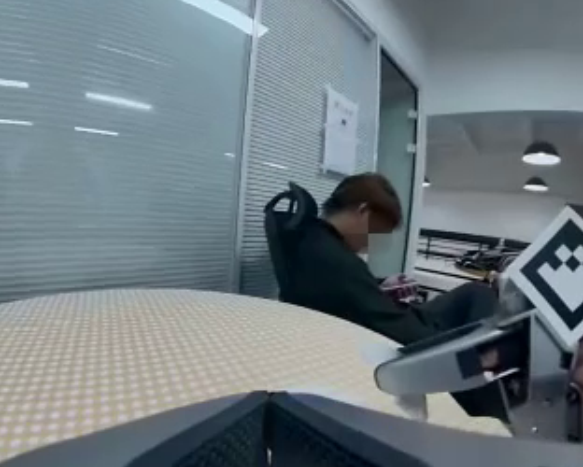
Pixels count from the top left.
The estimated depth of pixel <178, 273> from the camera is 946 mm.
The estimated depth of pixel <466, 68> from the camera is 2317 mm.
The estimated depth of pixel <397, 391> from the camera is 192 mm.
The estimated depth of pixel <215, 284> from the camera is 1074 mm.
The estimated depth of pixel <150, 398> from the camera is 291 mm.
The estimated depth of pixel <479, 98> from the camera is 2260 mm.
